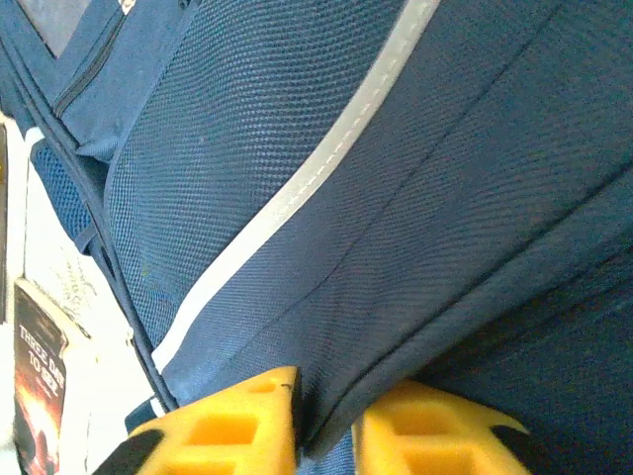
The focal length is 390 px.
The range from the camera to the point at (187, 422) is 6.5cm.
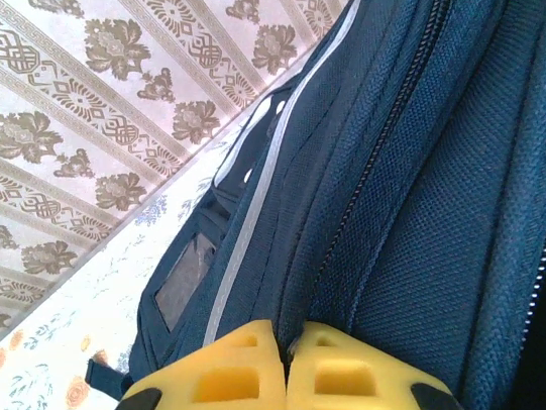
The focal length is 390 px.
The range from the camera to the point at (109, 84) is 43.8cm.
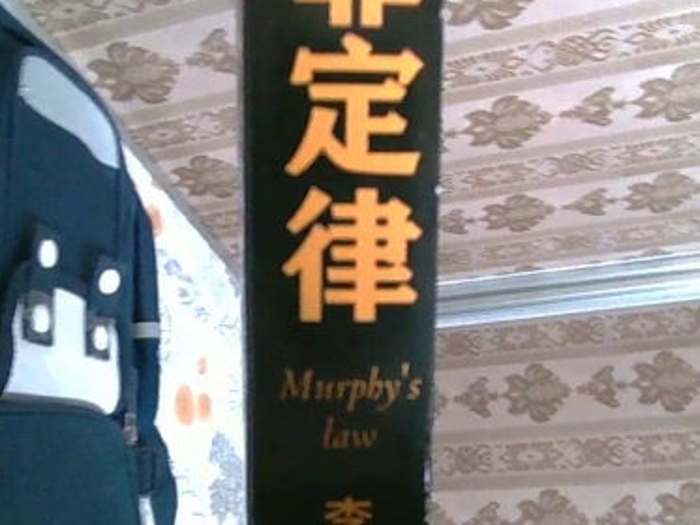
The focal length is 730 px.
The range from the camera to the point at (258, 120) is 5.1cm.
